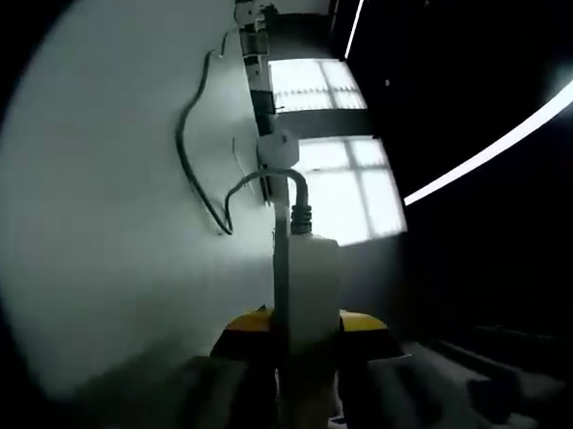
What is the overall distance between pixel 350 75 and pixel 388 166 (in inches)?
91.41

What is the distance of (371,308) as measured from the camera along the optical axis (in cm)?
250.2

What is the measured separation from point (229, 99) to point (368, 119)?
343.2 cm

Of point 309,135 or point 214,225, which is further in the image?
point 309,135

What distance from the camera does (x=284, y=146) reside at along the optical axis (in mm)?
992

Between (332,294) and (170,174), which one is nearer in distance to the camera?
(332,294)

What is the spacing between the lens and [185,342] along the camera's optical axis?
0.12 metres

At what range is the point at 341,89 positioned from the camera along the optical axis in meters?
3.37

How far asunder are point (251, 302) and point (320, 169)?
2.74 m

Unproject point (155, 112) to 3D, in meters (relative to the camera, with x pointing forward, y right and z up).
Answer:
(0.122, -0.106, 0.081)

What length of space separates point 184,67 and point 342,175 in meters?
2.93

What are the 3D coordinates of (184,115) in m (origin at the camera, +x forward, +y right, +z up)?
(0.181, -0.112, 0.107)

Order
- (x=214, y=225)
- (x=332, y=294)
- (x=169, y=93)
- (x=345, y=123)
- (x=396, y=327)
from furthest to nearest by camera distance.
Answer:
1. (x=345, y=123)
2. (x=396, y=327)
3. (x=214, y=225)
4. (x=169, y=93)
5. (x=332, y=294)

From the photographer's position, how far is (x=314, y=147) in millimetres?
2998

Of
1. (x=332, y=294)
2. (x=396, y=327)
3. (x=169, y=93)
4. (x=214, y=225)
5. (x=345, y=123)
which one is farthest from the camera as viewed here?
(x=345, y=123)

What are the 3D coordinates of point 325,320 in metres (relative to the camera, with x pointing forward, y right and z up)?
(0.085, 0.018, -0.050)

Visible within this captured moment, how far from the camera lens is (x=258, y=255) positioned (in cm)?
61.7

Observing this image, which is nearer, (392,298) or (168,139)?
(168,139)

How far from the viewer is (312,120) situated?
121.26 inches

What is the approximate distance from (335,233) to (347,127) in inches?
70.53

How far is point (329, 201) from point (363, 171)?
30.29 inches

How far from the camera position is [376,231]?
2.73 m

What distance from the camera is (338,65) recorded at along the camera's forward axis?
140.46 inches
